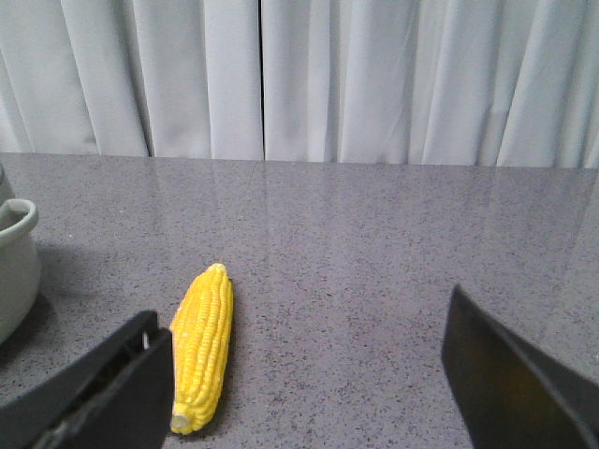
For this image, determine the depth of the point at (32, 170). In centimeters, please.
73.8
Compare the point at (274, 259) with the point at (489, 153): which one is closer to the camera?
point at (274, 259)
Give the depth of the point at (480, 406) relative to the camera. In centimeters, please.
9.6
